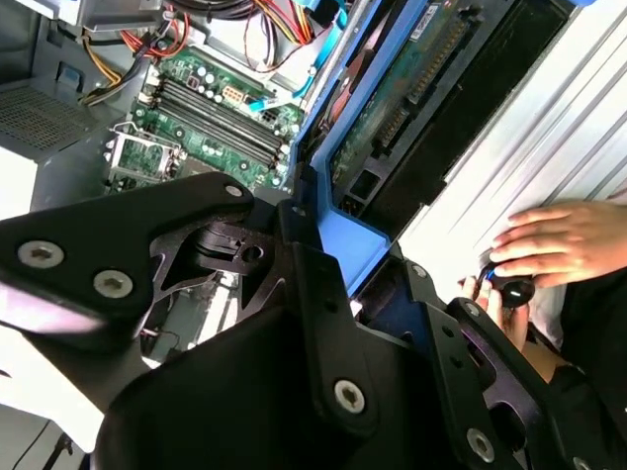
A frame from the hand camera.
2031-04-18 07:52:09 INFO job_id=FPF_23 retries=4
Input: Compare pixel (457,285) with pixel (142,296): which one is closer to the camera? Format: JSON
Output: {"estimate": "pixel (142,296)"}
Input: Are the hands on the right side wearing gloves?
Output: No, they are bare.
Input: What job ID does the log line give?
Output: The job ID is FPF_23.
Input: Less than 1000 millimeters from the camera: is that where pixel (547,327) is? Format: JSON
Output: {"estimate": true}
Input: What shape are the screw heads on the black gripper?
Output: Round
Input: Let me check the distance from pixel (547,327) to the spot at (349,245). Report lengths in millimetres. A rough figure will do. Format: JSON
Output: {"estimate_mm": 679}
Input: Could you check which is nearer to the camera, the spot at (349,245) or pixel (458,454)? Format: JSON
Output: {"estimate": "pixel (458,454)"}
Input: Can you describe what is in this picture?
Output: A black robotic gripper is in front of an open computer case with a green circuit board, coloured cables and a blue bracket, while a person's hands hold a small dark object on the right.
